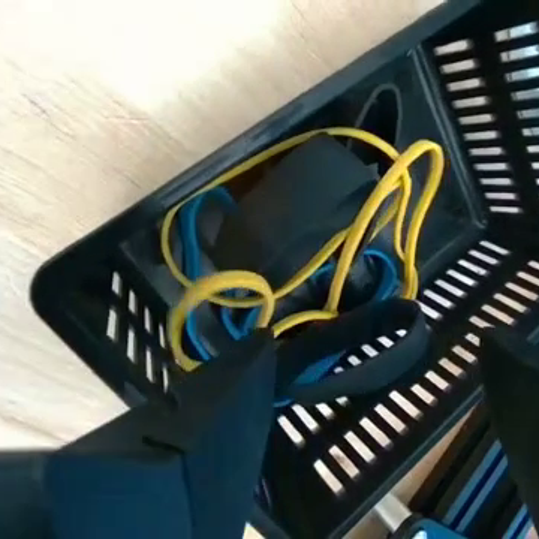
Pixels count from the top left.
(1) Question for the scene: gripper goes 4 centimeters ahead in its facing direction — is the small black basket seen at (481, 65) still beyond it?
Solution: yes
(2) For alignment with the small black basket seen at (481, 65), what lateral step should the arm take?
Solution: right 1.5 inches
